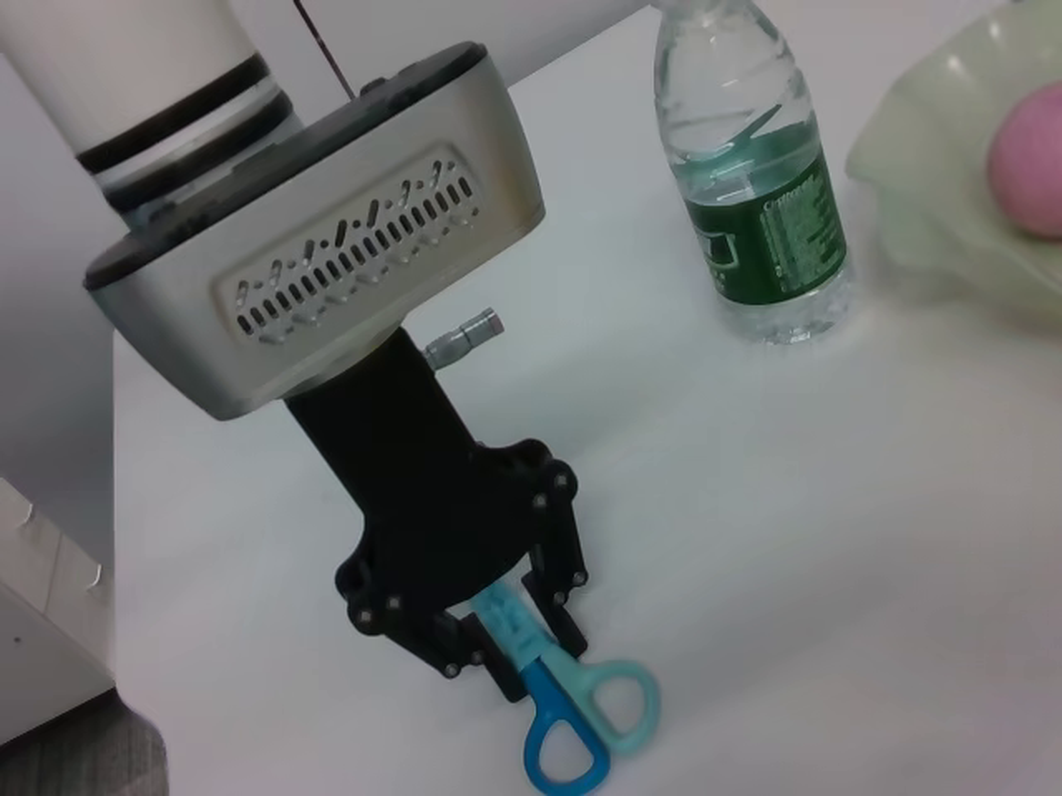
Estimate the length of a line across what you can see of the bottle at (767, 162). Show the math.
Real span ~ 5.8 cm
Edges: (677, 184), (822, 149)
Span in pixels = sqrt((822 - 677)**2 + (184 - 149)**2) = 149 px
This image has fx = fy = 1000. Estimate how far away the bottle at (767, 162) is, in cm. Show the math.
Distance = focal length * real span / span in pixels = 1000 * 5.8 / 149 = 38.9 cm
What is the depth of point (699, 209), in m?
0.414
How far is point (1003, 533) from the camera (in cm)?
34.5
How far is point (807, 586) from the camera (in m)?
0.359
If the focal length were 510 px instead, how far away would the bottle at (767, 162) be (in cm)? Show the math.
Distance = focal length * real span / span in pixels = 510 * 5.8 / 149 = 19.9 cm
